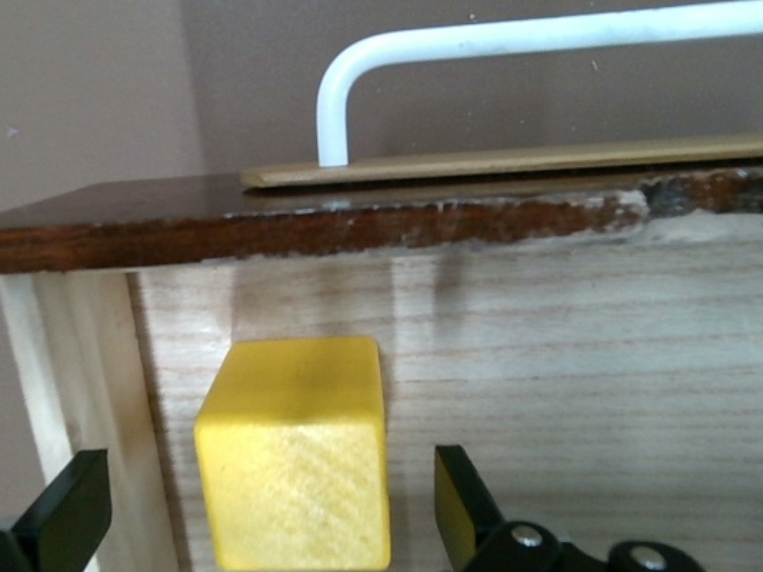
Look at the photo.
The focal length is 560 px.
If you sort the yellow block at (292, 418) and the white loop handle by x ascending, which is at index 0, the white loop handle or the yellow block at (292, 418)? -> the yellow block
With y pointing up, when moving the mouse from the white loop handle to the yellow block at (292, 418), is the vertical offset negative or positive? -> negative
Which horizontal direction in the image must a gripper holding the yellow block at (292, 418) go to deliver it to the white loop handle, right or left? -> right
